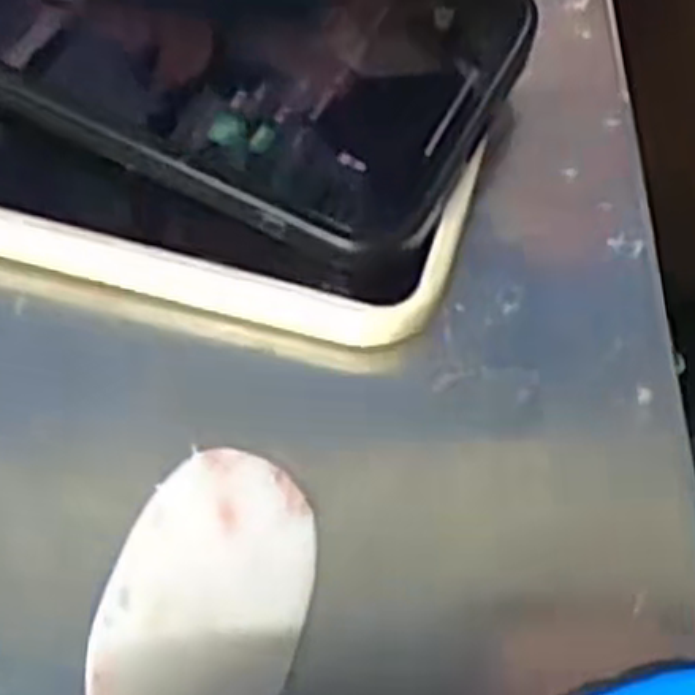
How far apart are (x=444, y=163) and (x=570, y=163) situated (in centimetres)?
3.8

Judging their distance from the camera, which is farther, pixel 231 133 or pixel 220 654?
pixel 231 133

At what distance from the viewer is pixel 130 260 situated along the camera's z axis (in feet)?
0.744

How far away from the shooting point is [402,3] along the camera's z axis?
9.43 inches

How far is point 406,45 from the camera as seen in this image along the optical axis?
235 mm

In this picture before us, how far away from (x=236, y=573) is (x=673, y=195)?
26.11 inches

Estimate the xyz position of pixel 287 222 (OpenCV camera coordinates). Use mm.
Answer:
(-11, -23, 219)

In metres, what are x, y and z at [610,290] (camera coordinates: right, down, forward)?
(0.053, -0.011, 0.237)

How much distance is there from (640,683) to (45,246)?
14.1 centimetres

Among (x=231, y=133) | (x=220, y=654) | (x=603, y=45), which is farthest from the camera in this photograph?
(x=603, y=45)

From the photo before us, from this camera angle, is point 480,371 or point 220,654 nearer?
point 220,654

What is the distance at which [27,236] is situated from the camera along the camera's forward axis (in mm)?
229

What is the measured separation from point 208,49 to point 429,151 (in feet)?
0.161

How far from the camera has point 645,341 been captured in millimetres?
234

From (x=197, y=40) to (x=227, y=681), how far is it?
0.123 metres

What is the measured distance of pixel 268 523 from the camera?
8.35 inches

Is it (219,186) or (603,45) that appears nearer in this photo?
(219,186)

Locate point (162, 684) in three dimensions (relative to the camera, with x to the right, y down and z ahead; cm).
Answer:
(-3.1, 5.6, 19.9)

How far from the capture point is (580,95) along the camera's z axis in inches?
10.22

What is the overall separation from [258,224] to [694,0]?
1.784ft

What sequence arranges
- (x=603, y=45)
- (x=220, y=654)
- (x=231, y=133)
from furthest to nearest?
(x=603, y=45), (x=231, y=133), (x=220, y=654)

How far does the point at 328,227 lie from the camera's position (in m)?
0.218

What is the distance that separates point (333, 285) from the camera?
22.2 centimetres
